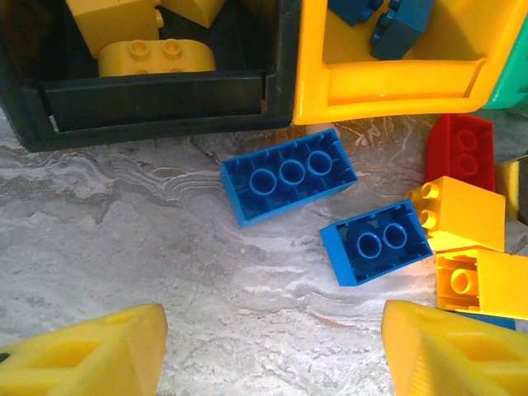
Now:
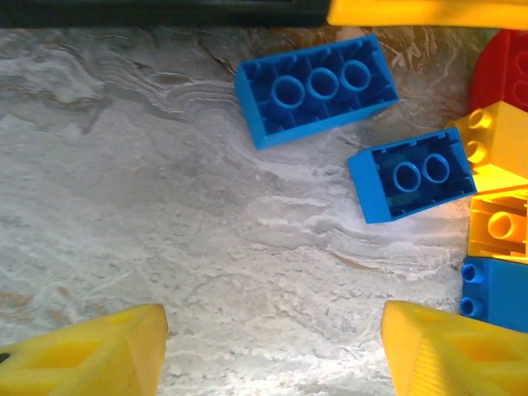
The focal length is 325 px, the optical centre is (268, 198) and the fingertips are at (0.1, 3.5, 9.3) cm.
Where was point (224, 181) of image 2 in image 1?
[214, 255]
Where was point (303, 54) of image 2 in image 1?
[274, 148]
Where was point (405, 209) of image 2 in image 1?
[369, 274]
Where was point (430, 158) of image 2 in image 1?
[389, 227]
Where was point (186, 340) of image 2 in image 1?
out of view
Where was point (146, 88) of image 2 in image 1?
[148, 182]
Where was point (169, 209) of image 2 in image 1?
[168, 283]
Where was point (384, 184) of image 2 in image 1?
[348, 253]
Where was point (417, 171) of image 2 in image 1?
[377, 239]
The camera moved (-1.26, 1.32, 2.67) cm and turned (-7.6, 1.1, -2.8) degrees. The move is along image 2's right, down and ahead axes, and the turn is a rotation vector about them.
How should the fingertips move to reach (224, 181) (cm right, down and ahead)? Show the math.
Match in image 1: (214, 255)
Lens distortion: small
Corrected for the turn = (214, 255) rotated by (7.6, -1.1, 2.8) degrees = (207, 209)
Parallax in y = 209 - 181 = 28 px
Pixels from centre = 209 - 198 = 11 px
Depth = (focal length × move down - pixels from centre × move ahead) / parallax = (325 × 1.32 - 11 × 2.67) / 28 = (429 - 29.37) / 28 = 399.63 / 28 = 14.3 cm
Right of the camera = (x - centre x) × depth / focal length = (224 - 268) × 14.3 / 325 = -1.9 cm
Down from the camera = (y - centre y) × depth / focal length = (181 - 198) × 14.3 / 325 = -0.7 cm
From the fingertips = (right, down, depth) - fingertips = (-1.9, -0.7, 14.3) - (0.1, 3.5, 9.3) = (-2.0, -4.2, 5.0) cm
Would closing now pinch that exact spot? no
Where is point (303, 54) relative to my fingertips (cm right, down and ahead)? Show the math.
Match in image 1: (274, 148)
Lens distortion: small
Corrected for the turn = (274, 148) rotated by (7.6, -1.1, 2.8) degrees = (271, 103)
Parallax in y = 103 - 54 = 49 px
Pixels from centre = 103 - 198 = -95 px
Depth = (focal length × move down - pixels from centre × move ahead) / parallax = (325 × 1.32 - (-95) × 2.67) / 49 = (429 - (-253.65)) / 49 = 682.65 / 49 = 13.9 cm
Right of the camera = (x - centre x) × depth / focal length = (303 - 268) × 13.9 / 325 = 1.5 cm
Down from the camera = (y - centre y) × depth / focal length = (54 - 198) × 13.9 / 325 = -6.2 cm
From the fingertips = (right, down, depth) - fingertips = (1.5, -6.2, 13.9) - (0.1, 3.5, 9.3) = (1.4, -9.7, 4.6) cm
Would closing now pinch that exact spot? no
